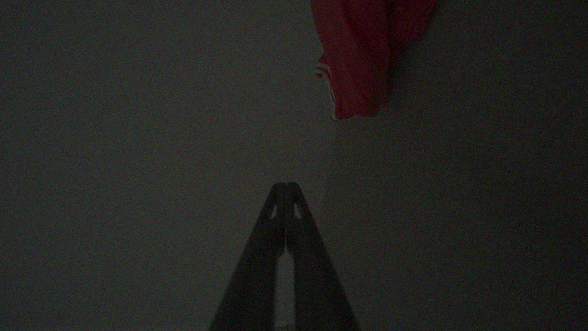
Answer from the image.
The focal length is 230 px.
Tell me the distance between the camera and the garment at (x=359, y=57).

169 millimeters.

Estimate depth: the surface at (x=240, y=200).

616 millimeters.

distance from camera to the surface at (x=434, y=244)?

161 millimeters.

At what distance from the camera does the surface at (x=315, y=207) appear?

672 millimeters.

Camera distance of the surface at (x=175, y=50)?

449 millimeters.

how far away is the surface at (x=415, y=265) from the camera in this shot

180 millimeters.

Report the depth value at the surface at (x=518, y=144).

109 millimeters.

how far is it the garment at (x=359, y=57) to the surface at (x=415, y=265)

165 millimeters.

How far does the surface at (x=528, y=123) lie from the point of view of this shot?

104 millimeters.

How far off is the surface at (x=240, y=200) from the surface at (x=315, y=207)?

212 millimeters.

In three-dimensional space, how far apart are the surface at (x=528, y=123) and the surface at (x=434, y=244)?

95 millimeters.

